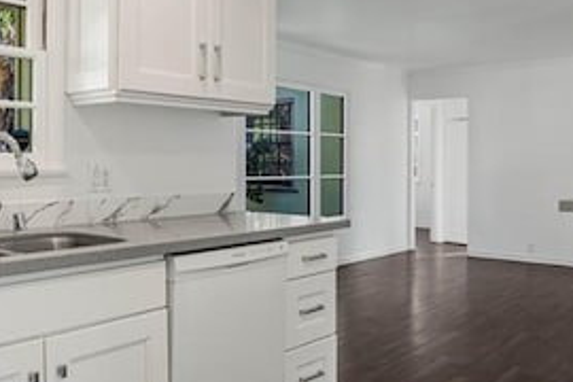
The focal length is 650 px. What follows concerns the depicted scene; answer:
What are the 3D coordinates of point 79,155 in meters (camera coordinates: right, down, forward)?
(-0.84, -0.14, 2.56)

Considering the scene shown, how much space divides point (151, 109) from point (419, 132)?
25.7 feet

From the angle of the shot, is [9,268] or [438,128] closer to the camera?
[9,268]

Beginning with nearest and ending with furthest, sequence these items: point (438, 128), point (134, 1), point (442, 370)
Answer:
point (134, 1), point (442, 370), point (438, 128)

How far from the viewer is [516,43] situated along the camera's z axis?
6420 millimetres

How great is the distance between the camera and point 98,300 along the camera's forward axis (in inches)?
76.5

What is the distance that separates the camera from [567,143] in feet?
23.9

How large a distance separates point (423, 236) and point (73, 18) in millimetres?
8084

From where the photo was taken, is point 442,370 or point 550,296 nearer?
point 442,370

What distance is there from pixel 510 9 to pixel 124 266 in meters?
4.05

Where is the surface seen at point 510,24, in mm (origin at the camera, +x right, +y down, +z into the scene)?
(1847, -1403, 5538)

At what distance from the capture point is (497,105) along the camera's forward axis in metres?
7.72

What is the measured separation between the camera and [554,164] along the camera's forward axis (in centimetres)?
736

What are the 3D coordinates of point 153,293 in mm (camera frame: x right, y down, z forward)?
(-440, 333, 2122)

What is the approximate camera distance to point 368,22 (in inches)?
213

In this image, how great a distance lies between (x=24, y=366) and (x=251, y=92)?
1.56m

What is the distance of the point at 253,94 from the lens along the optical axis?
9.50 feet

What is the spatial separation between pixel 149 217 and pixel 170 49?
0.77 m

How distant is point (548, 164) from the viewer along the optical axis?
7.40m

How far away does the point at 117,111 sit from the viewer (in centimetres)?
270

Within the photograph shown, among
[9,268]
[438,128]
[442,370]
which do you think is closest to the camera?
[9,268]

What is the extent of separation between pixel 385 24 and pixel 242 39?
117 inches
